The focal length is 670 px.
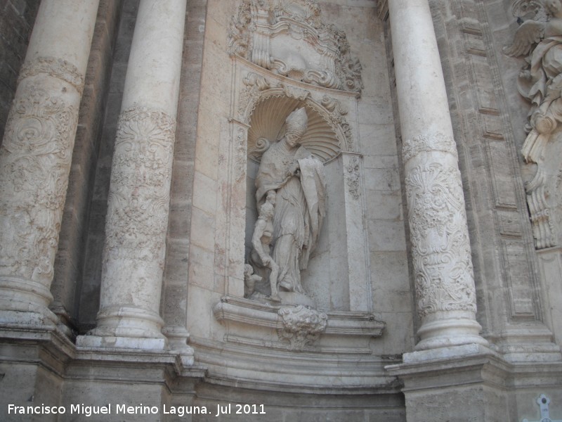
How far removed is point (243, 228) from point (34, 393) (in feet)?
12.7

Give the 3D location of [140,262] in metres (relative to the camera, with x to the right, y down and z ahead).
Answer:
(-1.45, 0.53, 6.91)

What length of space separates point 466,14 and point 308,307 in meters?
5.22

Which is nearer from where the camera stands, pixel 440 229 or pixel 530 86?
pixel 440 229

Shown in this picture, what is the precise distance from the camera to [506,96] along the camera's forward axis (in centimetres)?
973

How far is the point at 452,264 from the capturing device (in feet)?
25.1

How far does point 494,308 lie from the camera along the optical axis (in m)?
8.23

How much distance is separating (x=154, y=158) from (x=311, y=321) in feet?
9.40

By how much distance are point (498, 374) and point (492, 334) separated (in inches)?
36.4

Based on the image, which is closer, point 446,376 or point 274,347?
point 446,376

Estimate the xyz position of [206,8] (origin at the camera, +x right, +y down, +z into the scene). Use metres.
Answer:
(-1.07, -2.89, 9.61)

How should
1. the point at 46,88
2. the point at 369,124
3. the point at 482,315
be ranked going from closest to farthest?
1. the point at 46,88
2. the point at 482,315
3. the point at 369,124

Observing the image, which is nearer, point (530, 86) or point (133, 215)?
point (133, 215)

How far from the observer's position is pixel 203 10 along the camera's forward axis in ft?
31.4

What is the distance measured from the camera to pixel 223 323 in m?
8.12

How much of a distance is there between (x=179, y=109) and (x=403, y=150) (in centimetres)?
293

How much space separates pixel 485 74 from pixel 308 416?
217 inches

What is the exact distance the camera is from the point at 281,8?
35.2 ft

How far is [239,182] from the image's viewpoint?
9.07 metres

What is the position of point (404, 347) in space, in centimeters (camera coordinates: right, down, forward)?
(164, 180, 889)

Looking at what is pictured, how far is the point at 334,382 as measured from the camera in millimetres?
8352

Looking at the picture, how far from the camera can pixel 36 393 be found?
219 inches

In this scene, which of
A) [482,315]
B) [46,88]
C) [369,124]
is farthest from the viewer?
[369,124]
